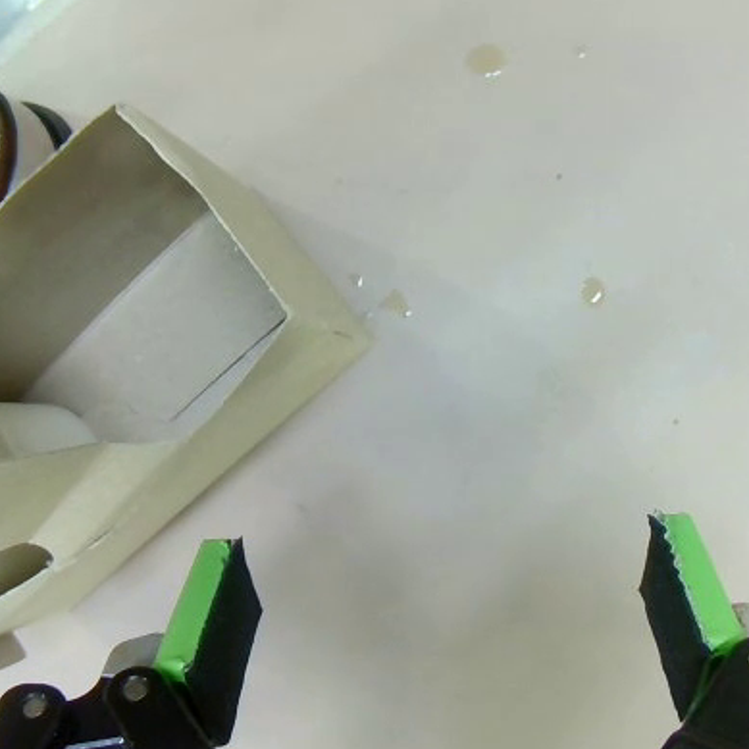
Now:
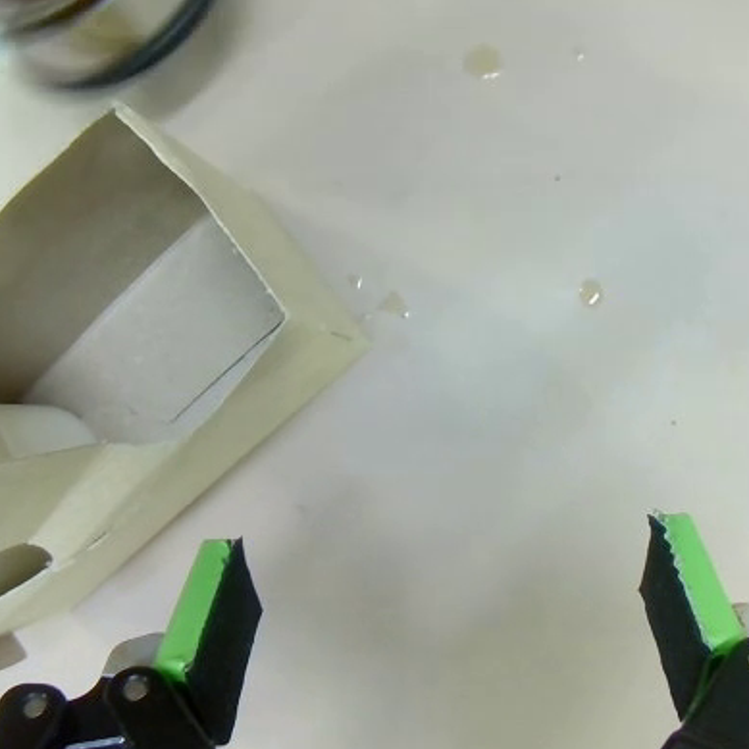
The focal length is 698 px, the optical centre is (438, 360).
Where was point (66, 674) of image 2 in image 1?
[65, 674]
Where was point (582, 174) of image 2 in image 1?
[584, 172]
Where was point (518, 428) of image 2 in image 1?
[520, 427]
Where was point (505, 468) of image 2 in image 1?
[506, 467]
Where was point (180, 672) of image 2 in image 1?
on the gripper
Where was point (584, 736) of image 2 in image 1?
[585, 736]
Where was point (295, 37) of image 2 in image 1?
[296, 35]
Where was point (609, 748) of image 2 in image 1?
[610, 747]
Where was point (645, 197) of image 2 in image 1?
[647, 196]
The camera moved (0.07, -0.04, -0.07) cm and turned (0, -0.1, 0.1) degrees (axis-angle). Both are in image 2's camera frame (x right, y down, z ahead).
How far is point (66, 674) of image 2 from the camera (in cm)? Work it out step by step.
In image 1: (65, 674)
Lens distortion: too large to triangulate
Estimated depth ≈ 25.7 cm
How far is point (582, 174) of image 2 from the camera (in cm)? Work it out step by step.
In image 1: (584, 172)
Lens distortion: too large to triangulate
Estimated depth ≈ 24.0 cm
